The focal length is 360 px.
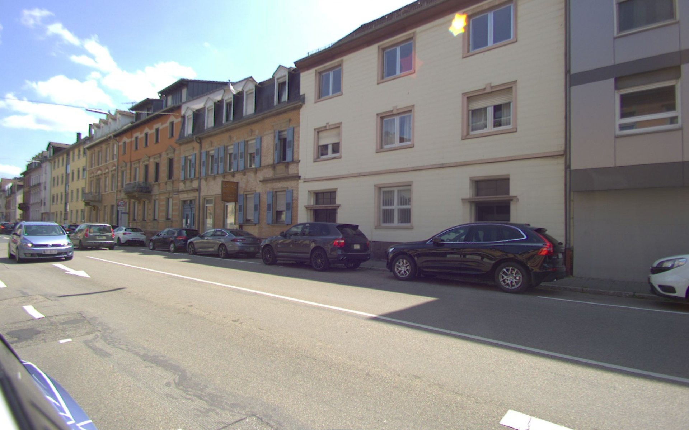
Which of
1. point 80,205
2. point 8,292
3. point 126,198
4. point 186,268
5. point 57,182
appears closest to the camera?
point 8,292

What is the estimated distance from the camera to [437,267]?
30.8 ft

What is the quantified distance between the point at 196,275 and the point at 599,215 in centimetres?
1211

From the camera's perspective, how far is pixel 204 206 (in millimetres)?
26053

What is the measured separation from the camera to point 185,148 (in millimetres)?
27980

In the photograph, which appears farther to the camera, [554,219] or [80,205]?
[80,205]

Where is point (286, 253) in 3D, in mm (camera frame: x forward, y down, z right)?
(13386, 1456, -1968)

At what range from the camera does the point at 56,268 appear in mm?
12499

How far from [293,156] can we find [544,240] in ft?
45.5

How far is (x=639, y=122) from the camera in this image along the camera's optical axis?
32.2ft

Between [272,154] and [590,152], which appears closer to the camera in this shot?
[590,152]

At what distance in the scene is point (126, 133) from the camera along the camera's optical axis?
116ft

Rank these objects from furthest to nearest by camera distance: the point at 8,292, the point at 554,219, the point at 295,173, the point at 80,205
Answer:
the point at 80,205, the point at 295,173, the point at 554,219, the point at 8,292

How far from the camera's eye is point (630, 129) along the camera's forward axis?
9864 millimetres

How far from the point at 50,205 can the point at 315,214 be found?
6173 cm

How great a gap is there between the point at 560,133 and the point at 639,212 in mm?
3045

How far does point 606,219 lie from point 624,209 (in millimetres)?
498

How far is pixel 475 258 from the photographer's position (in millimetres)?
8929

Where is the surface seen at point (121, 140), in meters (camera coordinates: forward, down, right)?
(37.67, -7.52, -22.88)

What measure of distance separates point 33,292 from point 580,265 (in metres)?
14.2

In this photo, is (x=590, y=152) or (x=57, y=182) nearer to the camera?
(x=590, y=152)

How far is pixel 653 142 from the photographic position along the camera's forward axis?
369 inches

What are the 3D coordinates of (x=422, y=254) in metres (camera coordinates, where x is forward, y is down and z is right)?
(9.68, 1.06, 2.26)
